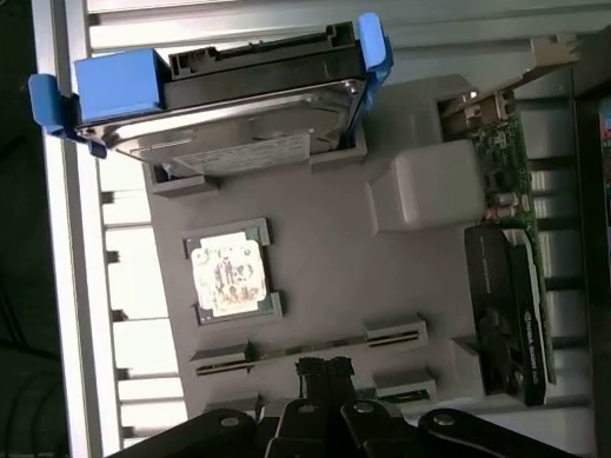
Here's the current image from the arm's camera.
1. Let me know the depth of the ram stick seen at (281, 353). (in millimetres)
294
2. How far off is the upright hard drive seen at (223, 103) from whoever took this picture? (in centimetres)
15.2
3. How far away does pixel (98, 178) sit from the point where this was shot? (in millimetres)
309
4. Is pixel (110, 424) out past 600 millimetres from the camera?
no
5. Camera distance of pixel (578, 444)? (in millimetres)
303
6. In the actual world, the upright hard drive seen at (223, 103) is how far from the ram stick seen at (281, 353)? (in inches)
7.3
